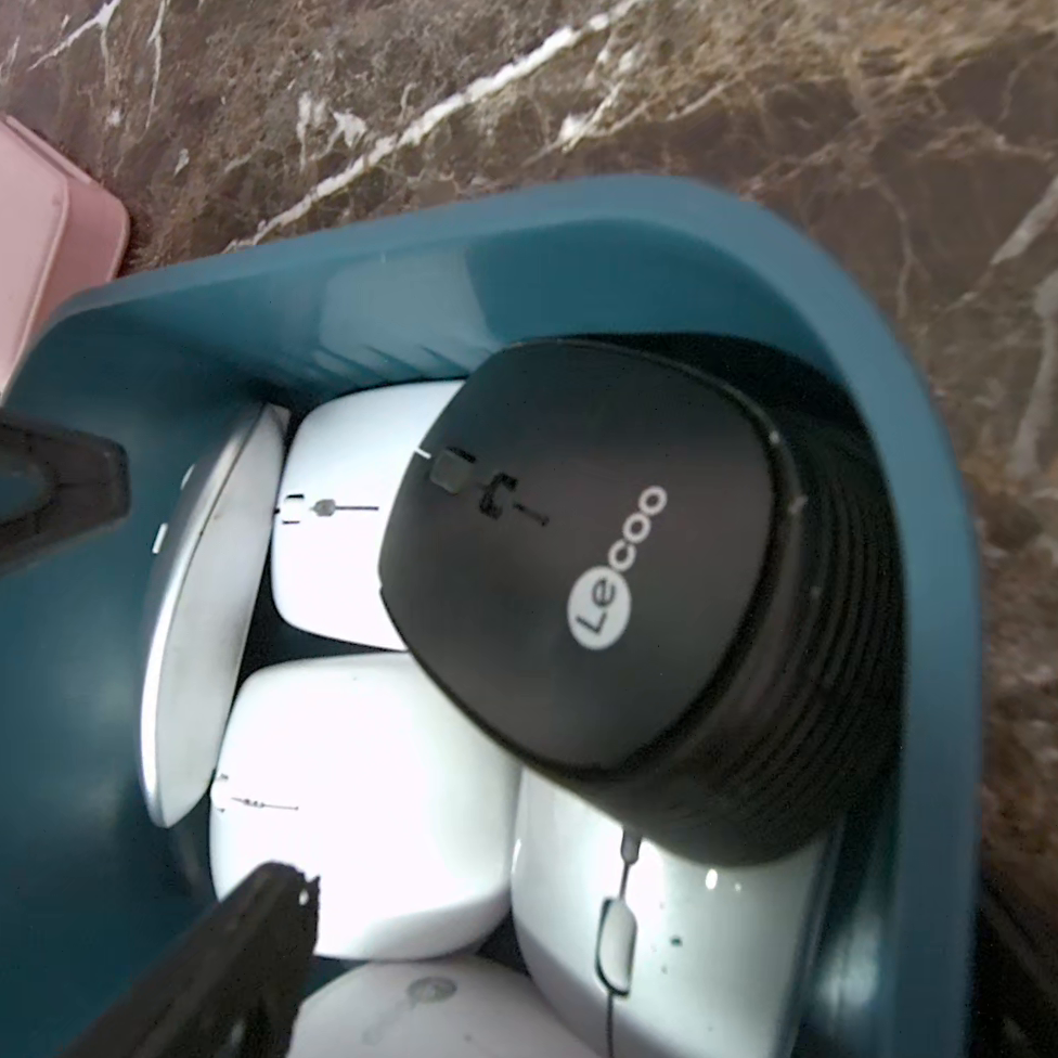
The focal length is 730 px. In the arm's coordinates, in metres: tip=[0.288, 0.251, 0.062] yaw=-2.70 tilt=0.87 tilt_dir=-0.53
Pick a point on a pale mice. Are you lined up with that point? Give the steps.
Pale mice: pixel (365, 804)
Where the gripper would land if lowered vertically: (695, 868)
Error right in the picture ≈ -0.071 m
Error up in the picture ≈ 0.002 m
Picture right, in the arm's axes = (cos(yaw), sin(yaw)) = (cos(-2.70), sin(-2.70)) = (-0.904, -0.427)
Picture up, in the arm's axes = (-sin(yaw), cos(yaw)) = (0.427, -0.904)
Move = error right × picture right + error up × picture up = -0.071 × (-0.904, -0.427) + 0.002 × (0.427, -0.904) = (0.065, 0.029) m
Goal = tip + move = (0.288, 0.251) + (0.065, 0.029) = (0.353, 0.280) m
Length of the move = √(0.065² + 0.029²) = 0.071 m
Lined up (within 0.02 m)? 0.071 ≥ 0.02, so no
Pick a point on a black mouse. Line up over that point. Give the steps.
Black mouse: pixel (566, 560)
Where the gripper would land if lowered vertically: (695, 868)
Error right in the picture ≈ -0.009 m
Error up in the picture ≈ 0.043 m
Picture right, in the arm's axes = (cos(yaw), sin(yaw)) = (cos(-2.70), sin(-2.70)) = (-0.904, -0.427)
Picture up, in the arm's axes = (-sin(yaw), cos(yaw)) = (0.427, -0.904)
Move = error right × picture right + error up × picture up = -0.009 × (-0.904, -0.427) + 0.043 × (0.427, -0.904) = (0.026, -0.035) m
Goal = tip + move = (0.288, 0.251) + (0.026, -0.035) = (0.314, 0.216) m
Length of the move = √(0.026² + (-0.035)²) = 0.044 m
Lined up to begin with (within 0.02 m)? 0.044 ≥ 0.02, so no
